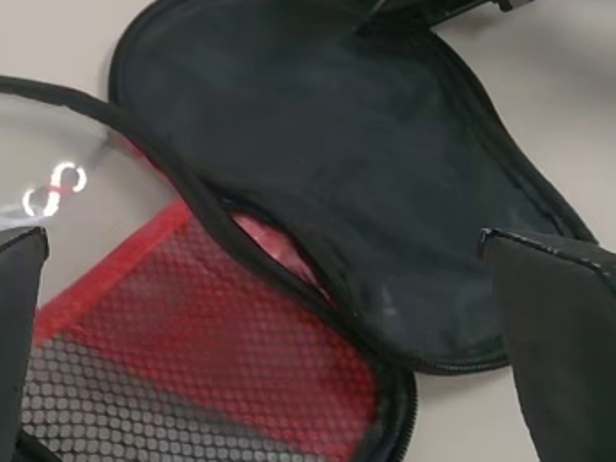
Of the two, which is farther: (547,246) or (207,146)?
(207,146)

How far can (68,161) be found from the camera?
296 millimetres

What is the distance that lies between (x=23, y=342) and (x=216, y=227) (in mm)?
185

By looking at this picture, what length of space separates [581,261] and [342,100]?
0.861 ft

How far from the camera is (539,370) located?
93 millimetres

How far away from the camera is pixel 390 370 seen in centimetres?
24.3

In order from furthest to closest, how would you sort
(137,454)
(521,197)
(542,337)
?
(521,197) > (137,454) > (542,337)

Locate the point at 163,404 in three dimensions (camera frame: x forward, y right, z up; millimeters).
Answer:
(220, -47, -56)

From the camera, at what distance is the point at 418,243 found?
284mm

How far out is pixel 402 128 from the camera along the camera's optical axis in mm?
328

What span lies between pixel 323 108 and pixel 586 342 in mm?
263

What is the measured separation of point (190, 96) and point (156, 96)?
16mm

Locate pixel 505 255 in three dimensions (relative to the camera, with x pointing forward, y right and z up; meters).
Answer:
(0.102, 0.027, -0.003)

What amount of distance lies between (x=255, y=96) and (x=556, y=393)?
269mm

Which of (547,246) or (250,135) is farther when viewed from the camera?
(250,135)

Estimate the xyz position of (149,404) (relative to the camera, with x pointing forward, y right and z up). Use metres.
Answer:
(0.219, -0.051, -0.056)

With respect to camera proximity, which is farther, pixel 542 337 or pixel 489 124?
pixel 489 124

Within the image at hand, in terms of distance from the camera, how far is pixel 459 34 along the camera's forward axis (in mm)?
394

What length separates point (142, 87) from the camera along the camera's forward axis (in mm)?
330

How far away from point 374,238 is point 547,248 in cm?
19.2

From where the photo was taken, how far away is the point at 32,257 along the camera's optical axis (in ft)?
0.306

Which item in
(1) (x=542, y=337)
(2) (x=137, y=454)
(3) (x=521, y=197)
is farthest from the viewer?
(3) (x=521, y=197)

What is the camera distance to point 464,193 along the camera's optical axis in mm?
305
